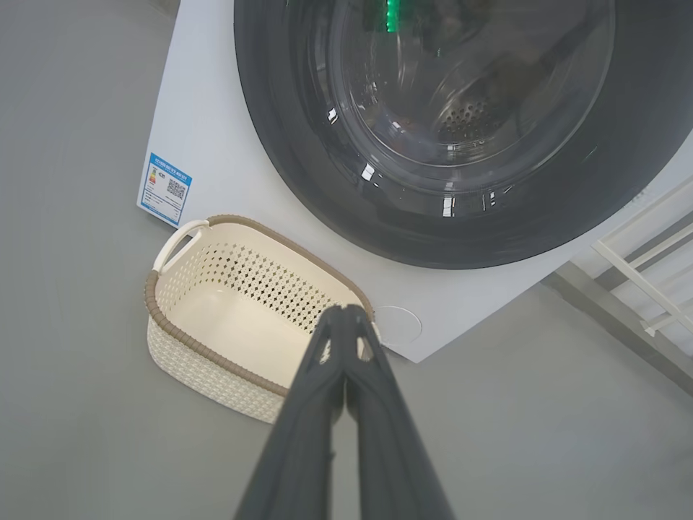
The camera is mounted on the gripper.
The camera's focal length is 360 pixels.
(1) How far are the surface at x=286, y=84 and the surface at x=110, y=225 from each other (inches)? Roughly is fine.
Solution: They're about 15in apart.
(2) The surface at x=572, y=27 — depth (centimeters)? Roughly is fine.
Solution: Close to 33cm.
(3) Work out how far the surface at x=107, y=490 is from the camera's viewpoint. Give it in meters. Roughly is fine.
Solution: About 0.37m from the camera.
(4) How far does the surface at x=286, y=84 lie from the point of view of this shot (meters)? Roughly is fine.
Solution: Roughly 0.39m.
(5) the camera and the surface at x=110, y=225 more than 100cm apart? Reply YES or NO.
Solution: NO.
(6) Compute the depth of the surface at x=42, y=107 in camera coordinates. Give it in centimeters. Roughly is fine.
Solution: Estimated at 61cm.
